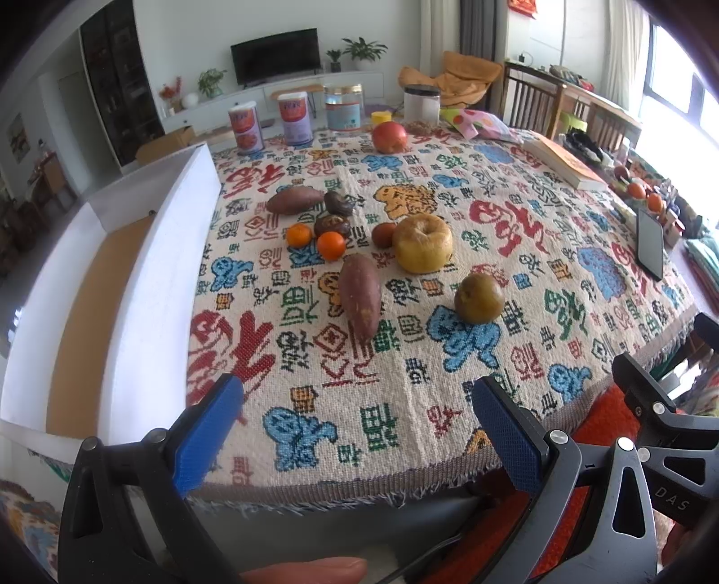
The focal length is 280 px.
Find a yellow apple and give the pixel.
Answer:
(423, 243)

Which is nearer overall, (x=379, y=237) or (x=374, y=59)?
(x=379, y=237)

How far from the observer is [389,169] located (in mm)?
446

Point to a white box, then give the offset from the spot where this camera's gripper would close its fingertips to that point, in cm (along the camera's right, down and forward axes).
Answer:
(153, 279), offset (-18.7, -5.2, 7.6)

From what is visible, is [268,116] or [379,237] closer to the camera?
[379,237]

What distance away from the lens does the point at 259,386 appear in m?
0.23

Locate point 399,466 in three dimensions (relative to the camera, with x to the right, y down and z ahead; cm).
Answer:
(3.3, 13.0, 18.3)

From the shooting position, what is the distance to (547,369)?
0.22 metres

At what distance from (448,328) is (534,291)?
12.6 cm

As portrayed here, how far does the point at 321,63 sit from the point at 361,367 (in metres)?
3.04

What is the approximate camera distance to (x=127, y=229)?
406 millimetres

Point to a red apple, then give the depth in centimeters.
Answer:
[389, 137], 44.9 centimeters

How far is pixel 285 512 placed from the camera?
182mm

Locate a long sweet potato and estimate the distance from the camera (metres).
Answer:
(360, 298), 0.245 metres

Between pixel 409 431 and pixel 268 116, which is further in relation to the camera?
pixel 268 116

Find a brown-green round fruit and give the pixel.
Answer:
(479, 298)

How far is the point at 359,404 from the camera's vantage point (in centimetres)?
21.7

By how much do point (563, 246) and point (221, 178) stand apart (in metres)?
0.62

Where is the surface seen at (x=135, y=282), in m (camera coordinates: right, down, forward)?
(-0.186, -0.012, 0.180)

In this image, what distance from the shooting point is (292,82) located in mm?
2061

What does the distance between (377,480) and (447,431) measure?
0.07 metres

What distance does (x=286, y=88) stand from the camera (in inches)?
82.71
